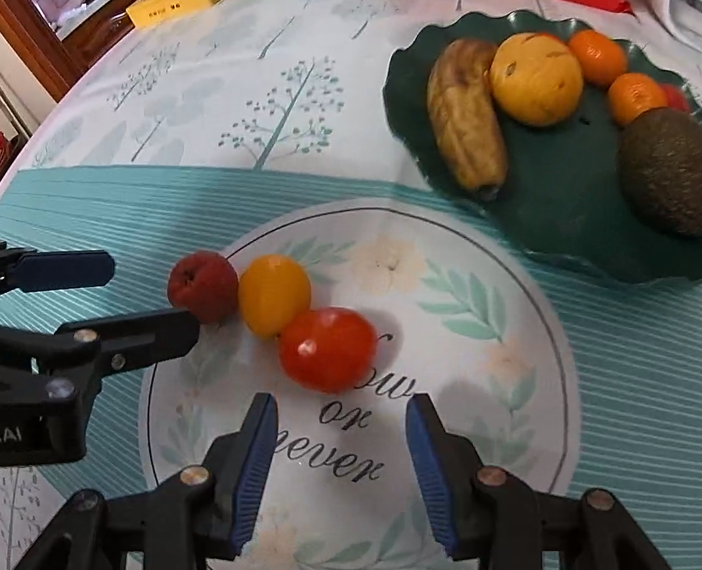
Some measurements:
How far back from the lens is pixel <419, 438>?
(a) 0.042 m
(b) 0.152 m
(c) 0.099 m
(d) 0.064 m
(c)
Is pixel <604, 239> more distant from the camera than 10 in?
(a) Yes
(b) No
(b)
